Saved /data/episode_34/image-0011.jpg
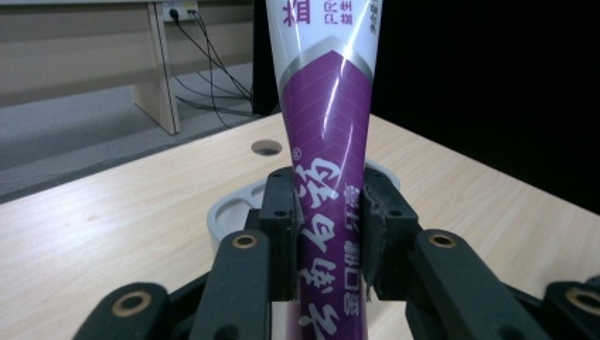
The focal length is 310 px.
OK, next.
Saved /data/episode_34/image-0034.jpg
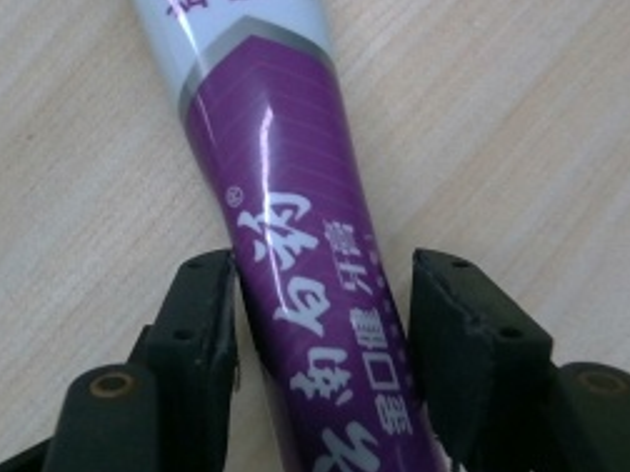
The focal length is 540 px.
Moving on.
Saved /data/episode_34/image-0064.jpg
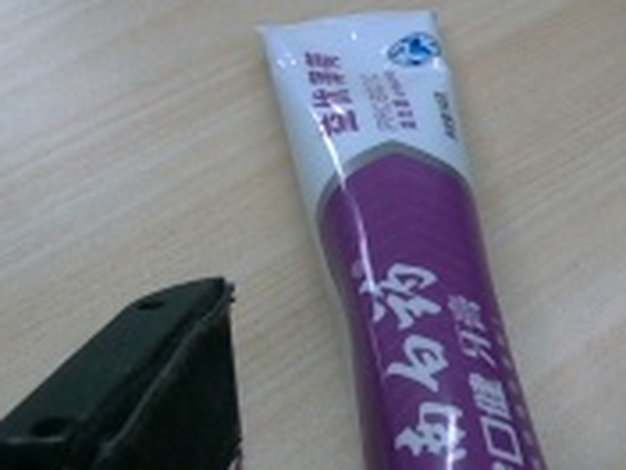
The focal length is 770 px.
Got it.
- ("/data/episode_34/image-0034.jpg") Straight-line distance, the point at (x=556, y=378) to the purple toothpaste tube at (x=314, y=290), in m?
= 0.03
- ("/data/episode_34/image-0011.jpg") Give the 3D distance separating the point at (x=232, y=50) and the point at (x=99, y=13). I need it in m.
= 0.64
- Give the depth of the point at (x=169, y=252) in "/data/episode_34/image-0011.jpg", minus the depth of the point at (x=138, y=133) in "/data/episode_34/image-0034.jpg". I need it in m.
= 0.19
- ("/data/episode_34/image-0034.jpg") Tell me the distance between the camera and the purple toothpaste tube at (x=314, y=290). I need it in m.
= 0.08
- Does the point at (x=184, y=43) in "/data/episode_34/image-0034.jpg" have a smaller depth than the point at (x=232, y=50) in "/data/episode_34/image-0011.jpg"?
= Yep.
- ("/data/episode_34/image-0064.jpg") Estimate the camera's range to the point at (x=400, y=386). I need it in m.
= 0.12
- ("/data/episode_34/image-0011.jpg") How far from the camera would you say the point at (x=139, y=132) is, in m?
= 1.72
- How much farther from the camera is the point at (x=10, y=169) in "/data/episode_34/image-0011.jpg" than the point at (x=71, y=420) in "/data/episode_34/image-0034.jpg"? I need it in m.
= 1.30
